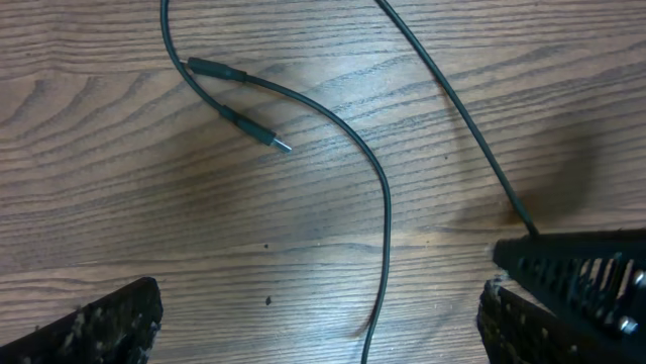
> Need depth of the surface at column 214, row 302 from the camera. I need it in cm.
23.6
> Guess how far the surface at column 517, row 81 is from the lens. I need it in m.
0.222
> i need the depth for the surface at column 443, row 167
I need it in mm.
230
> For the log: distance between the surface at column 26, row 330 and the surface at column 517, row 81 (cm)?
38.1
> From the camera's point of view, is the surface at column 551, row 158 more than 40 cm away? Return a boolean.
false
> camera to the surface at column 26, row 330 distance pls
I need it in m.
0.228
